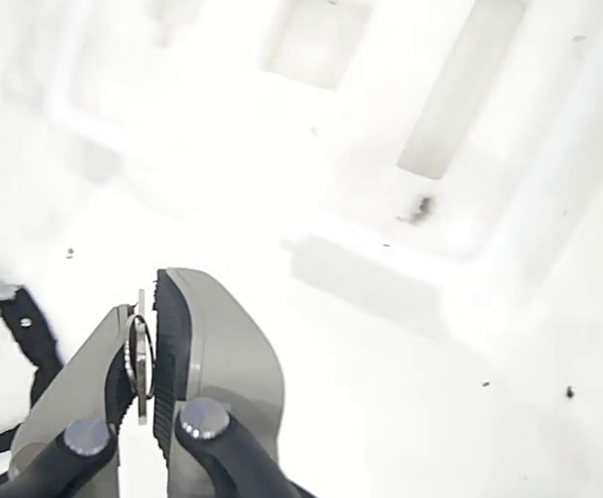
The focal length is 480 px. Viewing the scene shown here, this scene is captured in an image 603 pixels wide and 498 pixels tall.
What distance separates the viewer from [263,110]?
0.297 m

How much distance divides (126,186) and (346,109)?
168mm

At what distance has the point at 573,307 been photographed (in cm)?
30.8

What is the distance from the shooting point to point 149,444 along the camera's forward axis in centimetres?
35.6

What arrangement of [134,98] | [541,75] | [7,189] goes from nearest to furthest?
[541,75], [134,98], [7,189]

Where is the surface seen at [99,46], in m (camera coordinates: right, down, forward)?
(-0.135, -0.140, 0.309)

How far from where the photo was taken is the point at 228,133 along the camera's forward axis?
29.9 centimetres

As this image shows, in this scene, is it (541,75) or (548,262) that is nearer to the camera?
(541,75)

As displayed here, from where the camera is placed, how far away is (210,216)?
34.0 centimetres

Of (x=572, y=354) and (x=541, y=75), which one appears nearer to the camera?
(x=541, y=75)

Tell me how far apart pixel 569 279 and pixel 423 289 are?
0.076 metres

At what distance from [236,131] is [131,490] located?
0.300 m

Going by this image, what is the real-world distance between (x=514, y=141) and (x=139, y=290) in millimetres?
254

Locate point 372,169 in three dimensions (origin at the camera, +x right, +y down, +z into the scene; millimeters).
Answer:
(36, -44, 290)

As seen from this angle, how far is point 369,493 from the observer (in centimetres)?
33.0

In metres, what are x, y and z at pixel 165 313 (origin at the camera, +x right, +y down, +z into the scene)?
(-0.031, 0.014, 0.105)

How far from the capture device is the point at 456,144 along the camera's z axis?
0.283 m

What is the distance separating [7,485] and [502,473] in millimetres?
320

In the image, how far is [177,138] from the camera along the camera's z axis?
30.1cm

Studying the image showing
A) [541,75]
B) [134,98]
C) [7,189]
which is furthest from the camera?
[7,189]

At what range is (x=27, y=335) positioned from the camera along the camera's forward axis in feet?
1.144

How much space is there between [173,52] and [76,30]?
2.92 inches

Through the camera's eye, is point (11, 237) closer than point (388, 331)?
No
